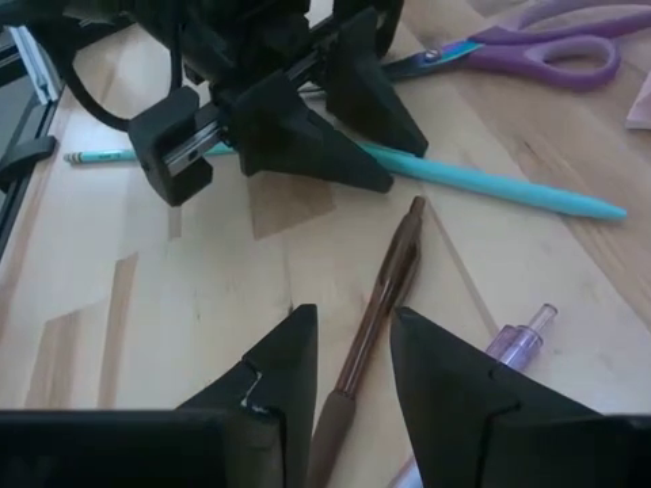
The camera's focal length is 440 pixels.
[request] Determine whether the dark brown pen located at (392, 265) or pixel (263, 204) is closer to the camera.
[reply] The dark brown pen located at (392, 265)
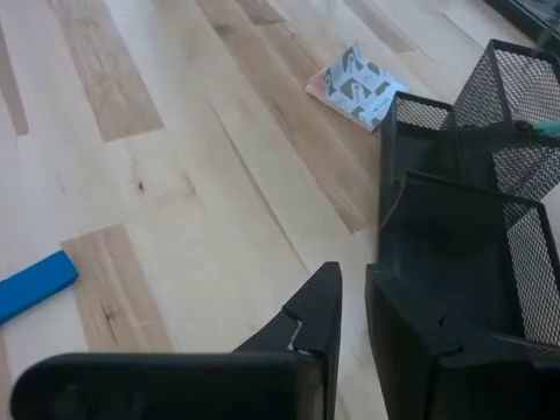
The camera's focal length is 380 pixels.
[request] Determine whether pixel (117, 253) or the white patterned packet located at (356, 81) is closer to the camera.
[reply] Pixel (117, 253)
